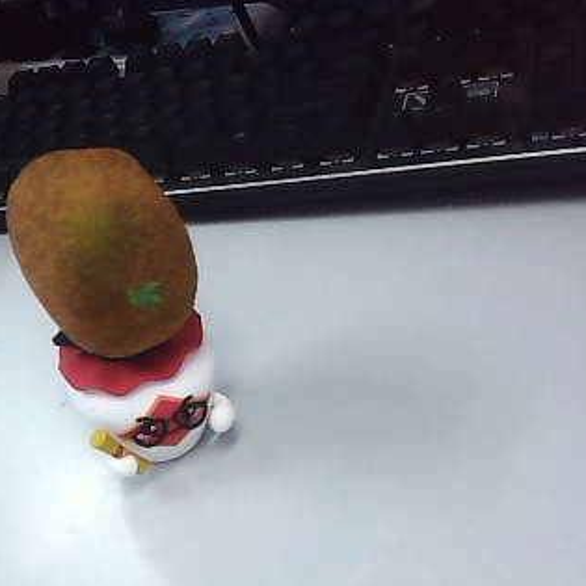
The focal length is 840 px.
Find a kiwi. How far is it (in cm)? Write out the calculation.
Position in the image: (101, 240)
Opposite edges: (55, 151), (152, 346)
Size in the image = √((152 - 55)² + (346 - 151)²) = 218 px
True size ≈ 6.5 cm
Distance = focal length · true size / size in the image = 840 · 6.5 / 218 = 25.0 cm
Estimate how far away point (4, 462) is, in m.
0.325
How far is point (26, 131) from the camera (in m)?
0.491
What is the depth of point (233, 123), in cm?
42.1
